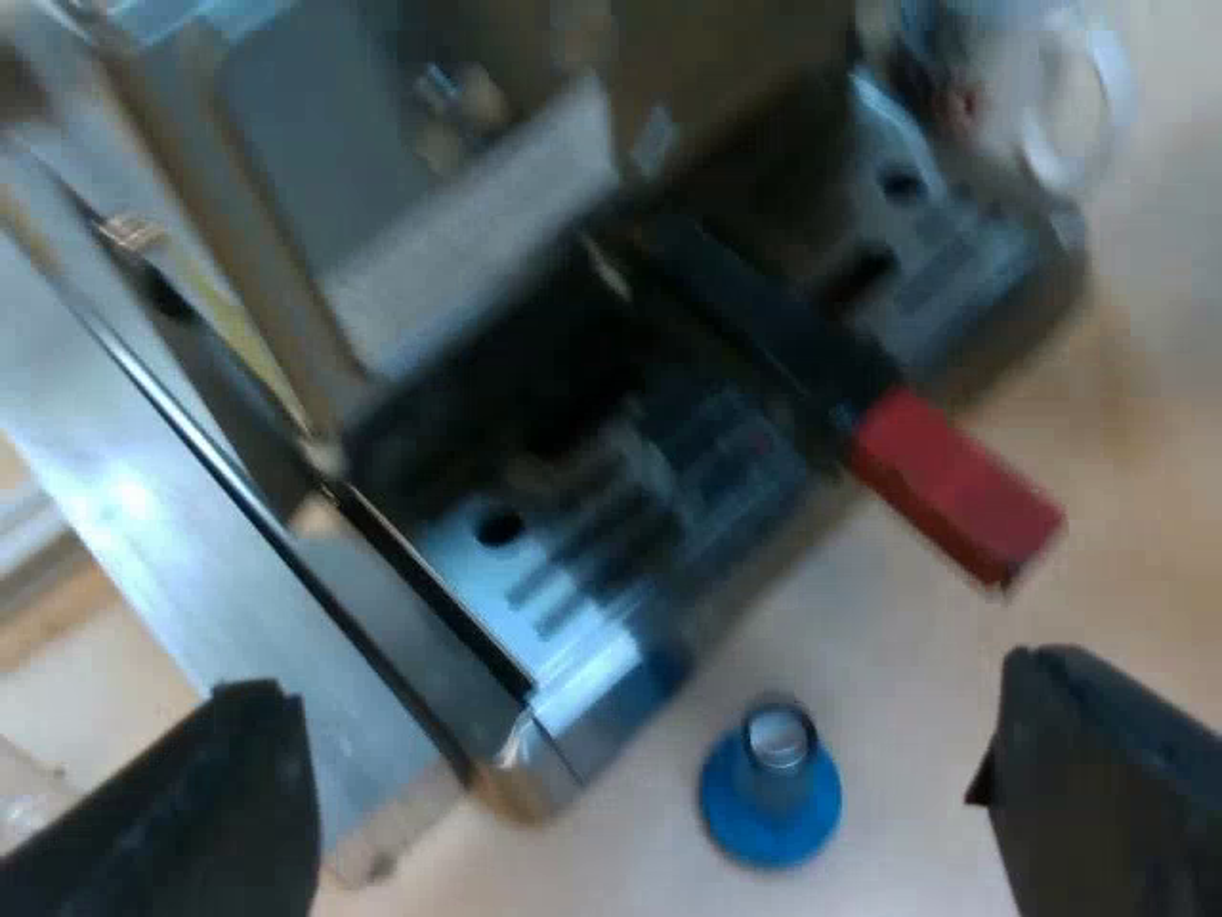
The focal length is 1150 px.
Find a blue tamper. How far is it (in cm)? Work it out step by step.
Pixel: (770, 786)
Endpoints: (719, 737), (826, 844)
Span in pixels = √((826 − 719)² + (844 − 737)²) = 151 px
Physical span ≈ 5.2 cm
Distance = focal length × physical span / span in pixels = 1150 × 5.2 / 151 = 39.6 cm
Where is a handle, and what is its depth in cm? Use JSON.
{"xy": [821, 383], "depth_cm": 26.9}
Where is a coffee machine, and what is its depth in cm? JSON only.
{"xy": [230, 516], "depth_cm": 43.4}
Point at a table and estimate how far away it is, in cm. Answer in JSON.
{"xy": [898, 648], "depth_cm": 44.7}
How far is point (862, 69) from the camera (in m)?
0.516
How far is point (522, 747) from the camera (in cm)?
38.3
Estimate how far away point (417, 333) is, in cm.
23.5
